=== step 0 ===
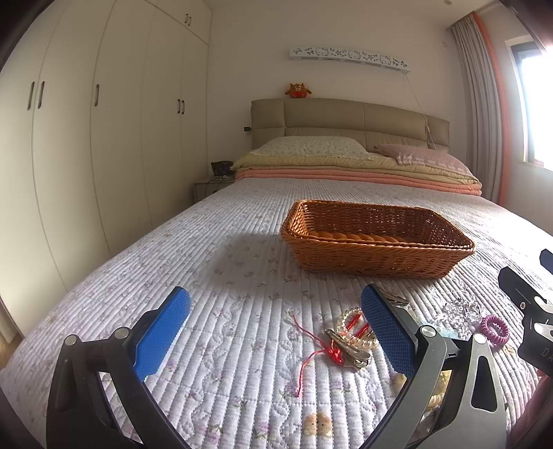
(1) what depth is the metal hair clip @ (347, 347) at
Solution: approx. 16.2 cm
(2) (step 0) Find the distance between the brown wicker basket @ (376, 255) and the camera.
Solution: approx. 23.7 cm
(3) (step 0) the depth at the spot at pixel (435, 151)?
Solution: approx. 113.7 cm
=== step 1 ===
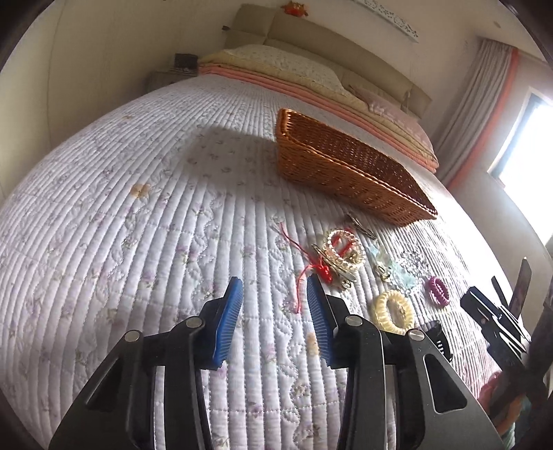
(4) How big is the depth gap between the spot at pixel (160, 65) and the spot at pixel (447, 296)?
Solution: approx. 92.1 cm
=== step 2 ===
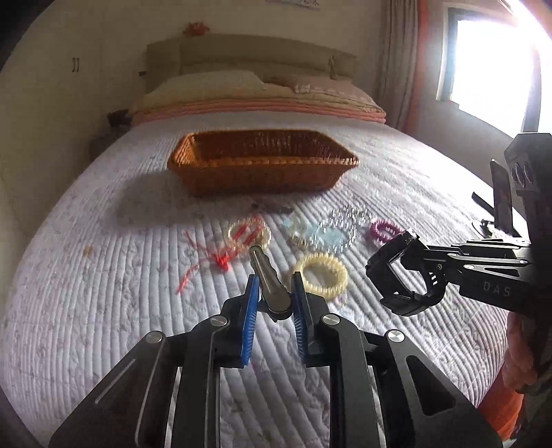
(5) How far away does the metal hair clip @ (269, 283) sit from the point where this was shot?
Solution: approx. 12.4 cm
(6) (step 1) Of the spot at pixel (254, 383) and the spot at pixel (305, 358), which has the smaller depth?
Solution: the spot at pixel (254, 383)
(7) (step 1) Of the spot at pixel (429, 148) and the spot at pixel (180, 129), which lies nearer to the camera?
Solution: the spot at pixel (180, 129)
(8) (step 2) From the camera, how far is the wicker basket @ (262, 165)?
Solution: approx. 26.4 cm
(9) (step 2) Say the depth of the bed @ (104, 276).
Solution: approx. 17.3 cm
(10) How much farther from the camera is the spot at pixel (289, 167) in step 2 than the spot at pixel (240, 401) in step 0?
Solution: 15.8 cm
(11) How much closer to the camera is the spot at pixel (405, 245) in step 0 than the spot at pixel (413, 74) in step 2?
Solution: 109.1 cm
